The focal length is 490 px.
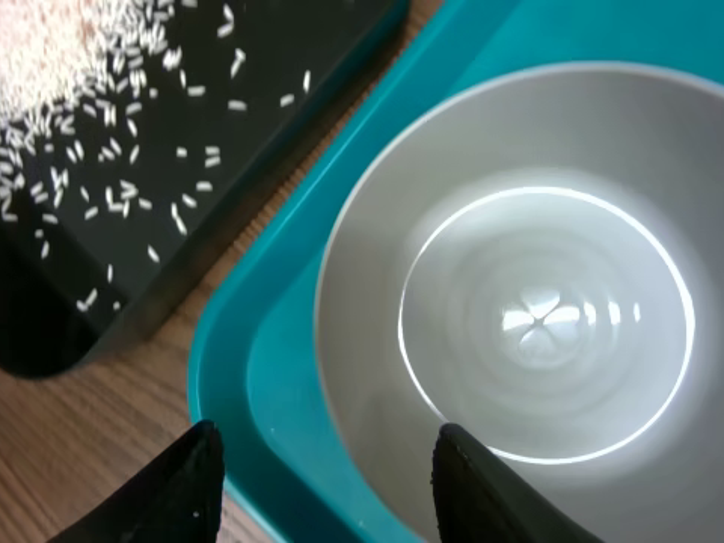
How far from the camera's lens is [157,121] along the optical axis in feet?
0.609

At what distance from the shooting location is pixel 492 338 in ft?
0.520

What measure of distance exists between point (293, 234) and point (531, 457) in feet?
0.332

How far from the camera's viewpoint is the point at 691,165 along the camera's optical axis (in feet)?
0.426

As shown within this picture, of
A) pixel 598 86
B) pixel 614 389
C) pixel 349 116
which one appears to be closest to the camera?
pixel 598 86

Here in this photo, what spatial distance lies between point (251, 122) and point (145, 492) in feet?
0.475

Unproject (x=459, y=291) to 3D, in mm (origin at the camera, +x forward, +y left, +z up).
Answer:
(160, -31, -7)

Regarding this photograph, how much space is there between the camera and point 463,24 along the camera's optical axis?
163mm

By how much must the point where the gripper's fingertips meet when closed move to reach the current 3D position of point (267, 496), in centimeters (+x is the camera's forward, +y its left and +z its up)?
(6.0, 2.3, -3.8)

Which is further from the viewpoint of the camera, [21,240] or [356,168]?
[21,240]

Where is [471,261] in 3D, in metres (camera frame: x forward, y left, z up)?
(0.159, -0.034, 0.003)

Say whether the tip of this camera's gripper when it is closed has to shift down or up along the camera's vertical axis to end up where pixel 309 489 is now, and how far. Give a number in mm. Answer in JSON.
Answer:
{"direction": "down", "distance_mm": 38}

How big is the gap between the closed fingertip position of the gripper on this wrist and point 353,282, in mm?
52

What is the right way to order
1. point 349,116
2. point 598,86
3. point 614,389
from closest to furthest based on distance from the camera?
point 598,86 < point 614,389 < point 349,116

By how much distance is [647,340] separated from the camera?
0.151m

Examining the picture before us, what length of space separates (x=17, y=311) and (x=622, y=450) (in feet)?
0.678

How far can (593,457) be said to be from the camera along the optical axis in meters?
0.149

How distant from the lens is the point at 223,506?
17.0 centimetres

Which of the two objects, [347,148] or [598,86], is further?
[347,148]

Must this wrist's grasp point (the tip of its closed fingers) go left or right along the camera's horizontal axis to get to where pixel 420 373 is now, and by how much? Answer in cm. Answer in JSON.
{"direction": "right", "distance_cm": 2.5}

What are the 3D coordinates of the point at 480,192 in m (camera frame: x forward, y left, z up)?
(0.154, -0.036, 0.024)

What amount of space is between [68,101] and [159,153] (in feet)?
0.163

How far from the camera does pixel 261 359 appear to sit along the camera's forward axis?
0.169m

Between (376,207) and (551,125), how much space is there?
0.053m

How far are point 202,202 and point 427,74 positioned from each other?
92 mm

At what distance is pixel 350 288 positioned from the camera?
13.5cm
